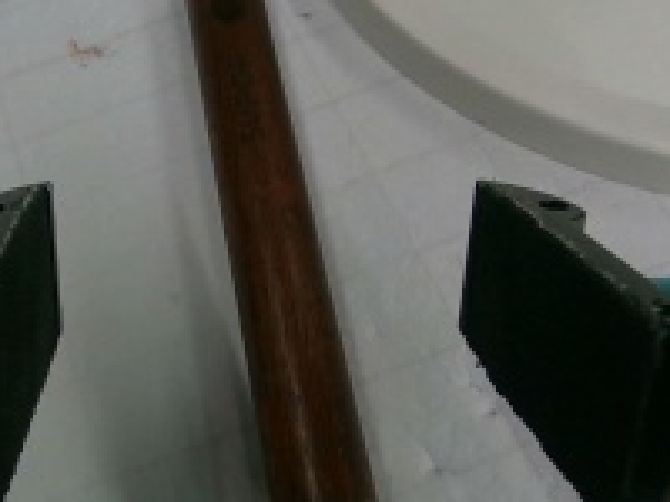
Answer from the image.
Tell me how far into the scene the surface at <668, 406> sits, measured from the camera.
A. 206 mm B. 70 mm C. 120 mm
B. 70 mm
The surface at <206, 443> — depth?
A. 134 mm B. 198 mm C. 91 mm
A. 134 mm
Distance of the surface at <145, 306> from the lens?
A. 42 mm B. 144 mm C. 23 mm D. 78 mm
B. 144 mm
